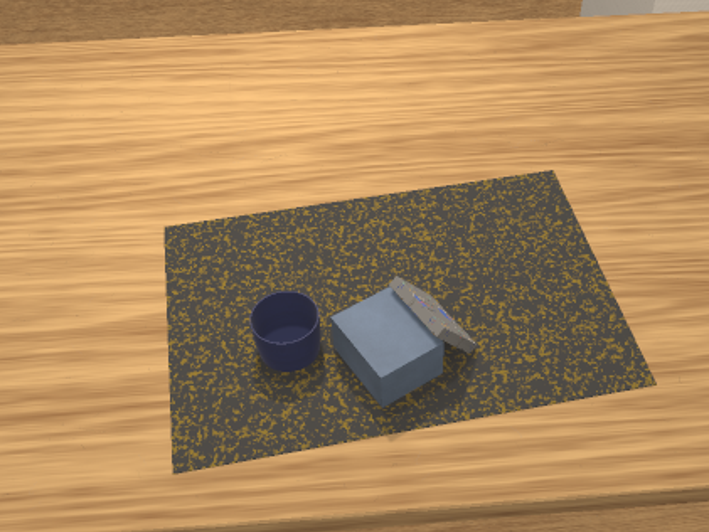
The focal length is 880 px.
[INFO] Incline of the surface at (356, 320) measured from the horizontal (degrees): 0
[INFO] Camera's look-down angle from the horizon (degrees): 47
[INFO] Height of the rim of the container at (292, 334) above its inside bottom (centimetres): 4.5
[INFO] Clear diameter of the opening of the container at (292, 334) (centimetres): 6.3
